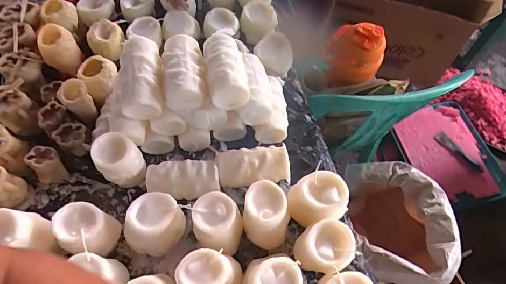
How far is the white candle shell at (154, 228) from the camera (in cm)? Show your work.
Opposite edges: (156, 191), (156, 256)
Physical size ~ 9.5 cm
Size in the image = 256 - 191 = 65 px
Focal length ~ 360 px
Depth = focal length * physical size / size in the image = 360 * 9.5 / 65 = 52.6 cm
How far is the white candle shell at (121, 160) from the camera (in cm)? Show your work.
Opposite edges: (91, 159), (144, 159)
Physical size ~ 8.4 cm
Size in the image = 144 - 91 = 53 px
Depth = focal length * physical size / size in the image = 360 * 8.4 / 53 = 57.1 cm
